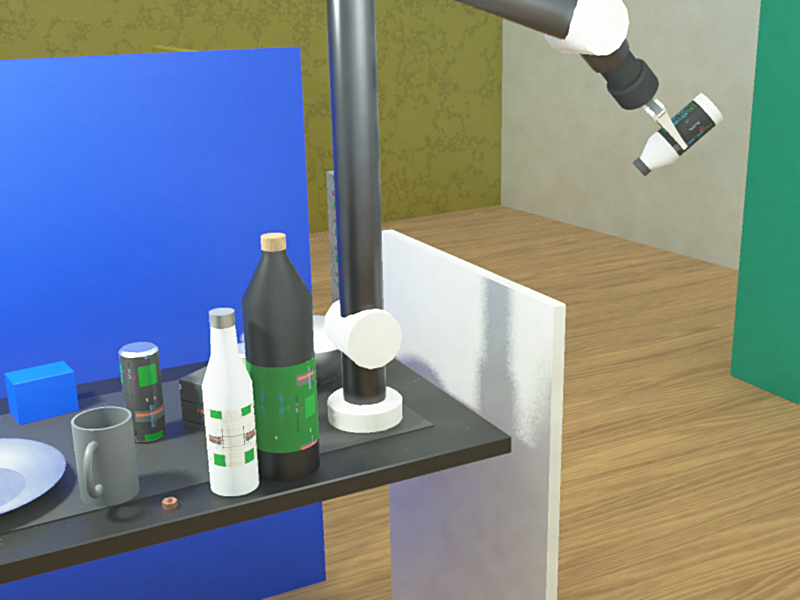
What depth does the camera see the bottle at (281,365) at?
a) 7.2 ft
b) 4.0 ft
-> b
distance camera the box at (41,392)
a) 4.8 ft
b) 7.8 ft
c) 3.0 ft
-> a
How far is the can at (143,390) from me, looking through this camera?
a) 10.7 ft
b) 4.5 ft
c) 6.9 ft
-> b
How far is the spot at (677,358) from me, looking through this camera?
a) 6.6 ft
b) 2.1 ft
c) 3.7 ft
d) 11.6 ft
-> d
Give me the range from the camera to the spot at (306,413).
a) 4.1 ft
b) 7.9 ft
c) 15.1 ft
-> a
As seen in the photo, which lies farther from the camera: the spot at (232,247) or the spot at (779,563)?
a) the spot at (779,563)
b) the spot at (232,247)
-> a
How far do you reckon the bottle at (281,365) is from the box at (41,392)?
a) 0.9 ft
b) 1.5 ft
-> b
